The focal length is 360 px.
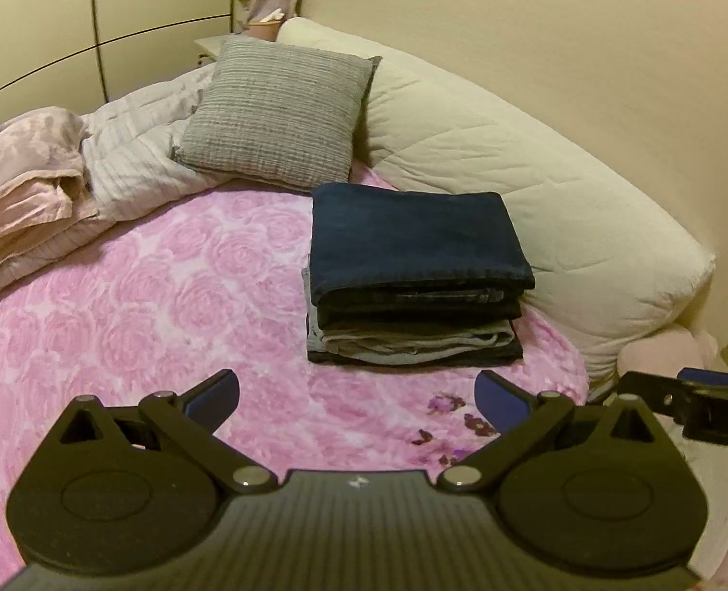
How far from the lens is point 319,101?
0.720m

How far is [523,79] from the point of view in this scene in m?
0.627

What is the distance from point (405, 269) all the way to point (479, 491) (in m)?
0.404

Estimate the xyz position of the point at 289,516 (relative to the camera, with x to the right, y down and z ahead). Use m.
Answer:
(-0.012, 0.037, 0.051)

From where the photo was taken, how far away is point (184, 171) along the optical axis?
67.8 centimetres

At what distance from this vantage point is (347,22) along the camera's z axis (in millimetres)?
918

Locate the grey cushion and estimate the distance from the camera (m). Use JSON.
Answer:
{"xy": [276, 110], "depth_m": 0.689}

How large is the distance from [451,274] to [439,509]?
422 mm

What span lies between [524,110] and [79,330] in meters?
0.973

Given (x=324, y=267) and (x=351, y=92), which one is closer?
(x=324, y=267)

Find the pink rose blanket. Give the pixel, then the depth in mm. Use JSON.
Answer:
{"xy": [151, 294], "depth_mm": 543}

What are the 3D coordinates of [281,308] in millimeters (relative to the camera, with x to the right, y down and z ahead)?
(-134, 20, 576)

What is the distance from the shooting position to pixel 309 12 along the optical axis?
40.11 inches

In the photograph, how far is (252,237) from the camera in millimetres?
662

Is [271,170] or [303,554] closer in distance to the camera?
[303,554]

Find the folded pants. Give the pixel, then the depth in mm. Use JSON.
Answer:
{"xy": [416, 231], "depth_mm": 510}

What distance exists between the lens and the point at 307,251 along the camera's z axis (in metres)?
0.660

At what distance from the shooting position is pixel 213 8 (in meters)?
1.097

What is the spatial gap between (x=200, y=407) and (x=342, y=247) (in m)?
0.398

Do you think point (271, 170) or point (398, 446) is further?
point (271, 170)
